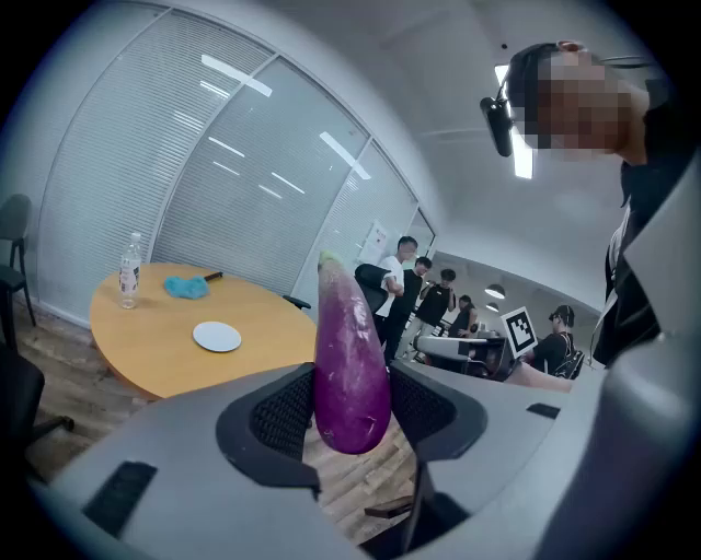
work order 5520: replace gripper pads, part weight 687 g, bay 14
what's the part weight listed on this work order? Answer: the part weight is listed as 687 g.
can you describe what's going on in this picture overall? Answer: it's a wide fisheye view of an office-like room with frosted or blind-covered glass panels, a wood-floored area and several people standing or sitting around. a gripper in the foreground is pointed into the room, and there's a rounded table off to the left with a few things on it.
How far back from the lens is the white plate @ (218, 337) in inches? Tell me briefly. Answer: Roughly 17.2 inches.
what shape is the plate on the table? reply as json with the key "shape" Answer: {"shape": "round"}
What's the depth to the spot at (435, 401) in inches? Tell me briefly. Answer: The depth is 2.6 inches.
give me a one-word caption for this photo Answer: gripping
